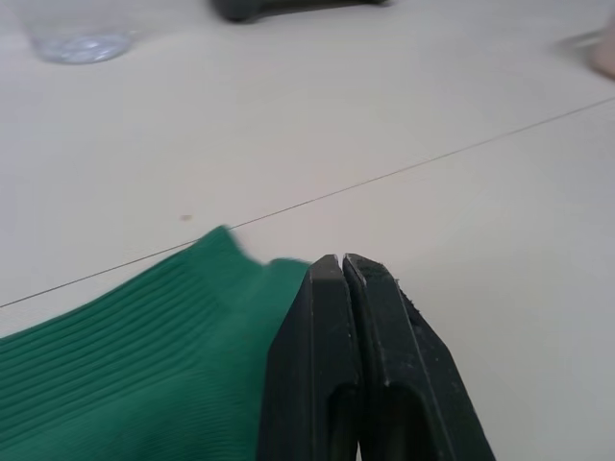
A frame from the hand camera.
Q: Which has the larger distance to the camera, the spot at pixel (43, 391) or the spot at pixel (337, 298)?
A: The spot at pixel (43, 391).
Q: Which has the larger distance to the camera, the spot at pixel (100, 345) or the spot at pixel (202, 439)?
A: The spot at pixel (100, 345).
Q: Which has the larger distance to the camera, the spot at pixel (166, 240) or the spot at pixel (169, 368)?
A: The spot at pixel (166, 240).
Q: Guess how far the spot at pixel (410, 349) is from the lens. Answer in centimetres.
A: 6.2 cm.
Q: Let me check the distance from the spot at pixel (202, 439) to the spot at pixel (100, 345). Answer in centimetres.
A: 4.7 cm.
